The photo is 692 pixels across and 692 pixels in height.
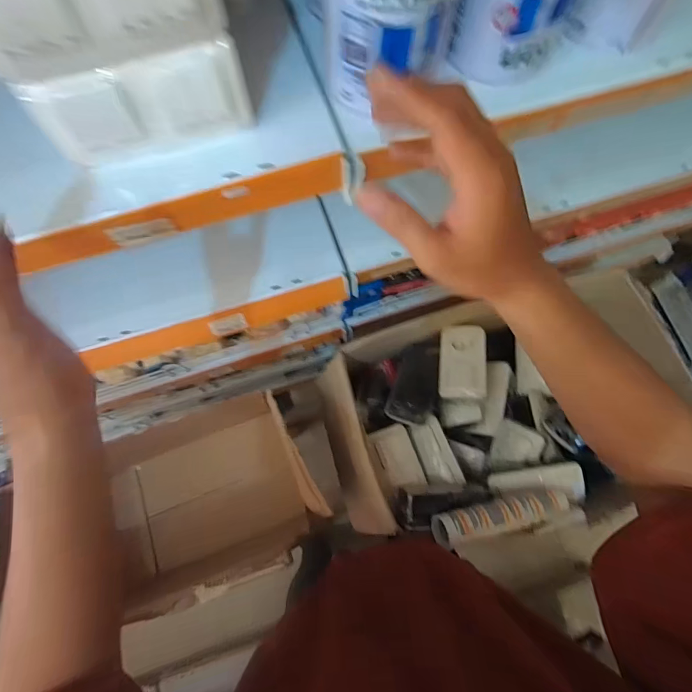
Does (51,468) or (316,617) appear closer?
(51,468)

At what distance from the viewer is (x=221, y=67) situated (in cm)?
28.2

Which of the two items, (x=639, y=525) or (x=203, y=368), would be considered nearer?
(x=639, y=525)

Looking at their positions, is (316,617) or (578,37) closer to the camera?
(578,37)

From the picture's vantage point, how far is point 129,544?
0.724m

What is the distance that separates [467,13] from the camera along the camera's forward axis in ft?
1.037

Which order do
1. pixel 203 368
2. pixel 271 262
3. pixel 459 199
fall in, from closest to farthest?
pixel 459 199 → pixel 271 262 → pixel 203 368

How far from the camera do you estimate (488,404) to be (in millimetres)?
754

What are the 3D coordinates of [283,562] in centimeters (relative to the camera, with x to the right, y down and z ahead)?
(-12.2, 41.9, 74.4)

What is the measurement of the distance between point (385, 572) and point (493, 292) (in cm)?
37.4

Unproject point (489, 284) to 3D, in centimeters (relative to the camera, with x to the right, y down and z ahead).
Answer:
(9.0, -3.8, 23.9)

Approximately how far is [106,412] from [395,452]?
2.153 feet

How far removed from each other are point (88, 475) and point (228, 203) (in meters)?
0.236

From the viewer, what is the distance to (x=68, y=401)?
0.250m

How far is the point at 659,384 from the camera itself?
0.278 m

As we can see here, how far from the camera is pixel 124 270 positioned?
21.50 inches

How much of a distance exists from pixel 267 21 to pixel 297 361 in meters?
0.648

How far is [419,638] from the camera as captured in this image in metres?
0.312

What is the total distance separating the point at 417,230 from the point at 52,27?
246 mm

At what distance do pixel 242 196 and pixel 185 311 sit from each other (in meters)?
0.334

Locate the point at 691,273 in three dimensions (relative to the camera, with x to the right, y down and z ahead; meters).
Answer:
(1.267, -0.266, 1.408)

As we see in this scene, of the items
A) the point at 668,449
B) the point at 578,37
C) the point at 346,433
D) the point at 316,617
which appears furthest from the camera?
the point at 346,433

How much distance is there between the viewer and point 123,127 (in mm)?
293
